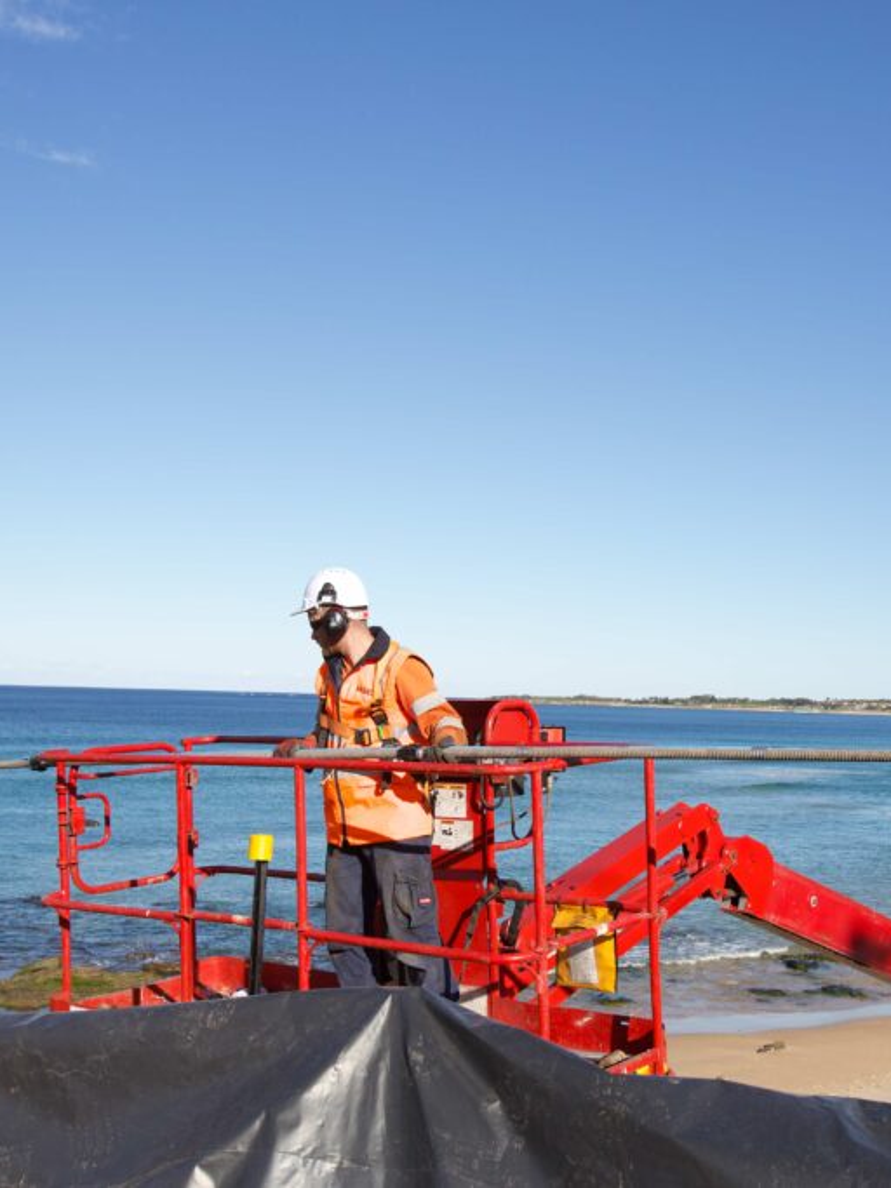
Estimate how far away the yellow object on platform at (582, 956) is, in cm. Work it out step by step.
Edge pixels: (585, 904), (585, 990)
True size ~ 35.7 cm
Apparent size = 990 - 904 = 86 px
Focal length ~ 1270 px
Depth = focal length * true size / apparent size = 1270 * 35.7 / 86 = 527.2 cm
